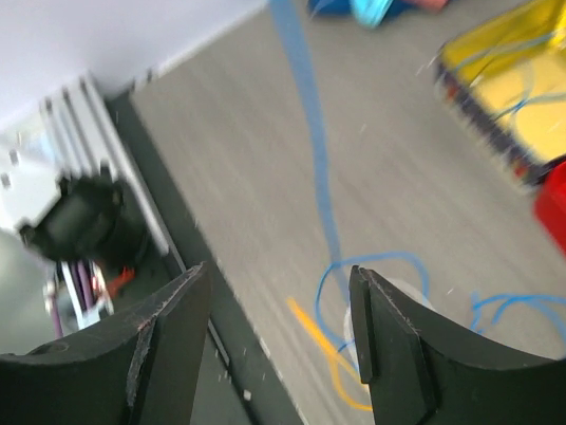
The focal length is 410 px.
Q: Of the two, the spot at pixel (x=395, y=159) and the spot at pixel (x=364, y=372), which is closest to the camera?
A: The spot at pixel (x=364, y=372)
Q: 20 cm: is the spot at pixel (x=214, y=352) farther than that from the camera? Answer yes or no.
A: Yes
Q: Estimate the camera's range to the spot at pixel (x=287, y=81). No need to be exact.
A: Roughly 53 cm
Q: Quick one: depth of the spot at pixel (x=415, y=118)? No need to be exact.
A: Roughly 46 cm
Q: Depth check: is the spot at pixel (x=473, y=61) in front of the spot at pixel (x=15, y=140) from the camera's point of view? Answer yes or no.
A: Yes
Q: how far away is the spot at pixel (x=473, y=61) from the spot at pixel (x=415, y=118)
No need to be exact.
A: Roughly 9 cm
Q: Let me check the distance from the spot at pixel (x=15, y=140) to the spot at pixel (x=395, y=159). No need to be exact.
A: Roughly 54 cm
